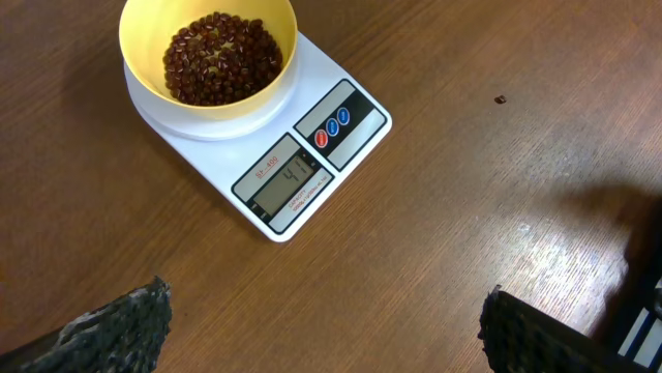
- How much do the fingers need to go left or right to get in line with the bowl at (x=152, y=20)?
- left 13 cm
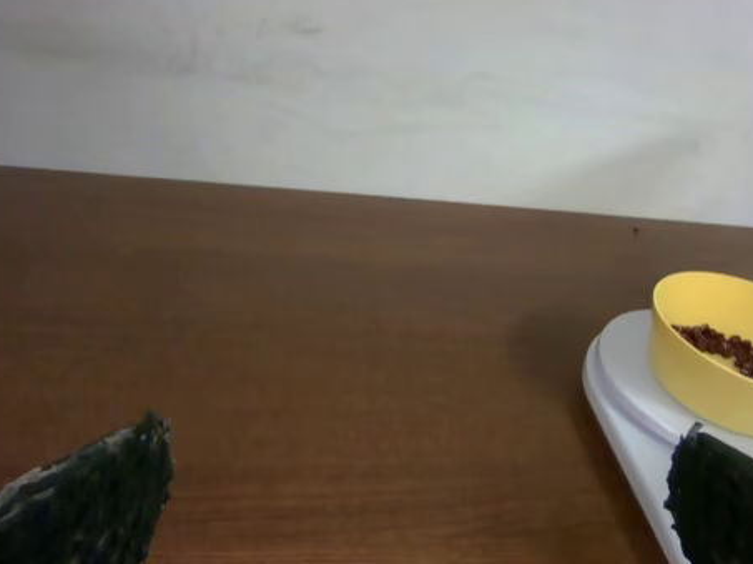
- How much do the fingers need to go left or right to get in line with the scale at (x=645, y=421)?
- right 13 cm
